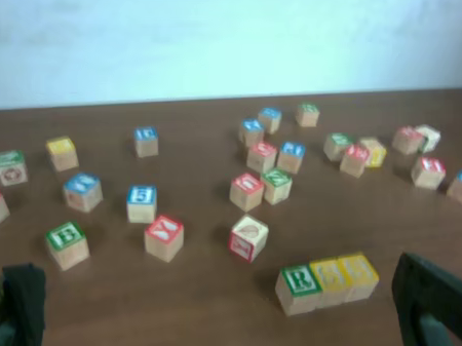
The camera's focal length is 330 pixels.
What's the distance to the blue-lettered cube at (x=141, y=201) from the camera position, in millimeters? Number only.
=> 381
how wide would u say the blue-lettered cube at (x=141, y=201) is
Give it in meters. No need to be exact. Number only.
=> 0.03
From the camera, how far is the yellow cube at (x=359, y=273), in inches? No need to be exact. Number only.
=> 13
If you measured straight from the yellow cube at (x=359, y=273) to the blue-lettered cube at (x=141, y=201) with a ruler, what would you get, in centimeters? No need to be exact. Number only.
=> 24
